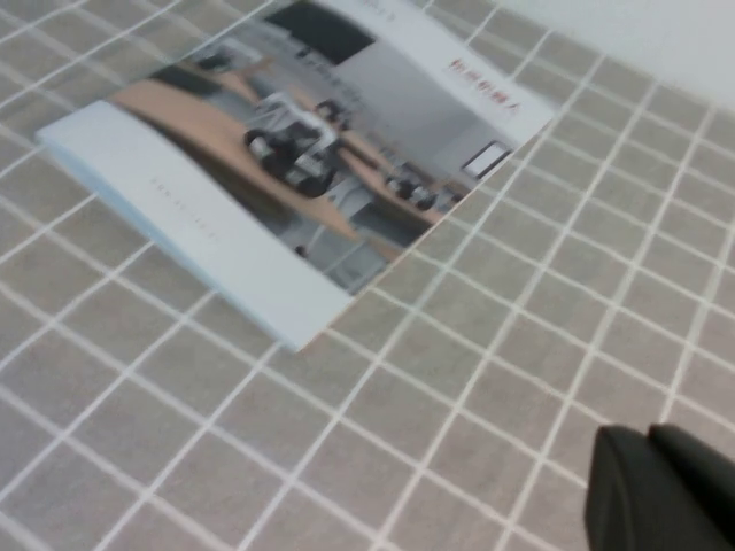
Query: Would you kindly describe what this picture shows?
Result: A book or magazine with a picture on its cover lies on a grey surface with a pale grid pattern, and part of a dark object, probably the gripper, is visible in the lower right corner.
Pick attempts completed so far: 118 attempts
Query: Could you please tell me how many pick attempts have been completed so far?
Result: So far, 118 pick attempts have been completed.
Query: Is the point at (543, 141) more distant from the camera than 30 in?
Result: no
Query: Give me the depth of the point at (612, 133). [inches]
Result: 20.8
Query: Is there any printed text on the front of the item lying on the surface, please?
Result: Yes, there is some printed text on its front.
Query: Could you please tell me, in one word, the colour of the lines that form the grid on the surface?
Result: White
